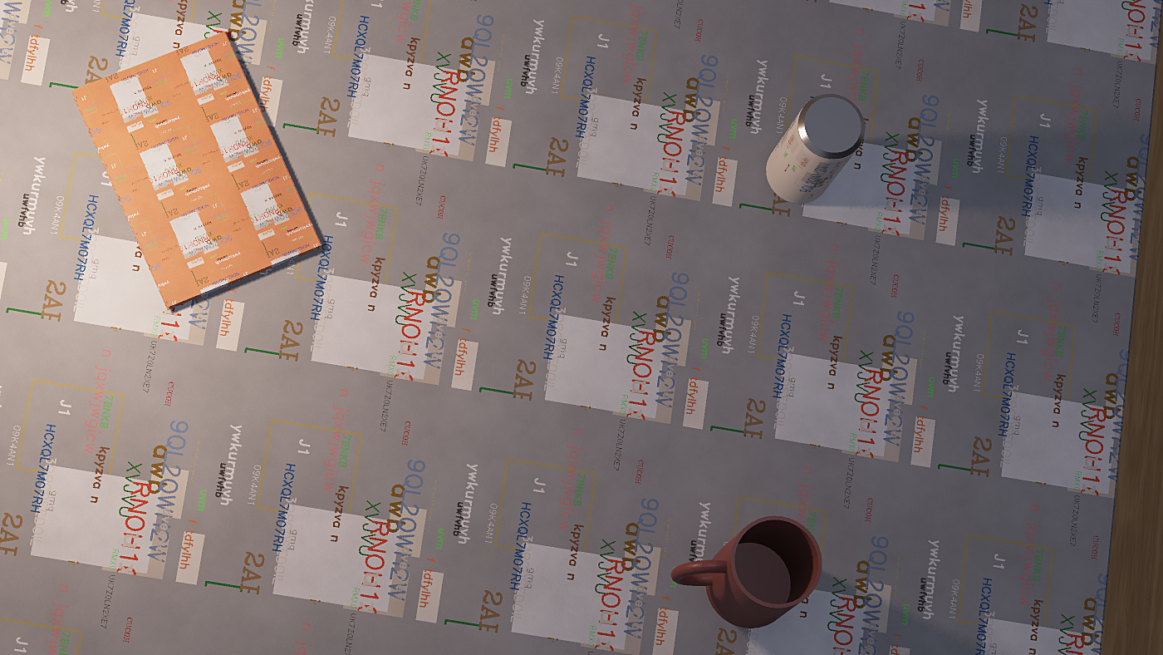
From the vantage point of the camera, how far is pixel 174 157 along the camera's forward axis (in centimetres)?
247.4

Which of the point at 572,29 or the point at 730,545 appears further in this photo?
the point at 572,29

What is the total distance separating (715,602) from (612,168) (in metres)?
0.363

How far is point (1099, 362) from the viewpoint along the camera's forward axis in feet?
8.376

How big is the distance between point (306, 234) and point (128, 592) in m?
0.314

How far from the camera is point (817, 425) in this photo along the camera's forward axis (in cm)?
250.7

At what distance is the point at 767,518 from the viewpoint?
2.373m

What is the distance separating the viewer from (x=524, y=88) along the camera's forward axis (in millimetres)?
2539

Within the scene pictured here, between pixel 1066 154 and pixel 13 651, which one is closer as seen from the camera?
pixel 13 651

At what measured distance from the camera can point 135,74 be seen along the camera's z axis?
248.6 cm

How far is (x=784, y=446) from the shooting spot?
2499 mm

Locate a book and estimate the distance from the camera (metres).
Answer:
(196, 169), 2.474 metres

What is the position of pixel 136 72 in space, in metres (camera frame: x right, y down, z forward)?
(-0.352, -0.202, 2.486)

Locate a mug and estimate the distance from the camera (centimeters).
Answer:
(758,572), 246.7 centimeters

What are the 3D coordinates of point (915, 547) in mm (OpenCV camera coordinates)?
(265, 175, 2494)

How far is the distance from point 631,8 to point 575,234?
0.199m

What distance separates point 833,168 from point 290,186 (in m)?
0.429

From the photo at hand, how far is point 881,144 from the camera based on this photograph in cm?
257.1
